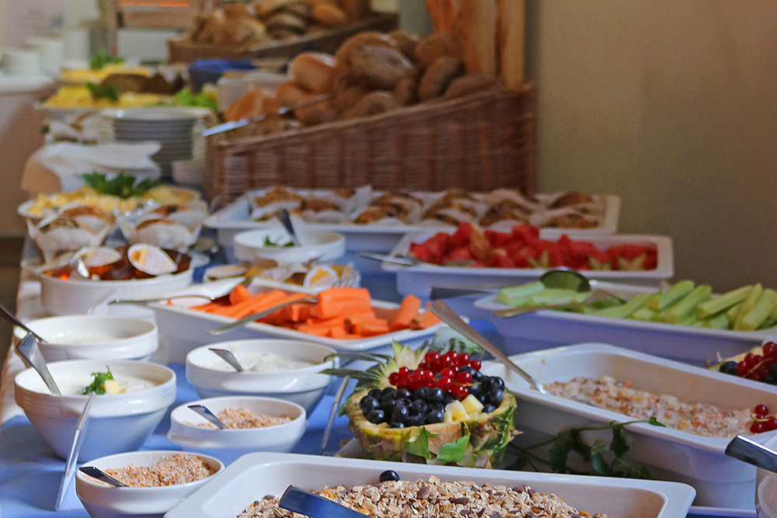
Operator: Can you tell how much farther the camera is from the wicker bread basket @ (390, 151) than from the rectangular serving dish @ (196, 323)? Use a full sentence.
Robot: The wicker bread basket @ (390, 151) is farther from the camera than the rectangular serving dish @ (196, 323) by 0.87 m.
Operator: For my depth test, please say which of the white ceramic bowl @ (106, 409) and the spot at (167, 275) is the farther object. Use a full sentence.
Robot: Between the white ceramic bowl @ (106, 409) and the spot at (167, 275), the greater distance from the camera belongs to the spot at (167, 275).
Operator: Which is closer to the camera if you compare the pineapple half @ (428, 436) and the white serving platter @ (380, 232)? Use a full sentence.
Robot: Comparing the pineapple half @ (428, 436) with the white serving platter @ (380, 232), the nearer to the camera is the pineapple half.
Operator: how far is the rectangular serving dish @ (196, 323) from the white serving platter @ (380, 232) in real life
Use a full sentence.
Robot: The rectangular serving dish @ (196, 323) lies at a distance from the white serving platter @ (380, 232) of about 0.55 m.
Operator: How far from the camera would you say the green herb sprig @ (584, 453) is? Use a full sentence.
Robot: The distance from the camera to the green herb sprig @ (584, 453) is 1.07 m.
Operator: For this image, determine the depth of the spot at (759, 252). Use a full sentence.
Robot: Measured from the camera, the spot at (759, 252) is 1.77 m away.
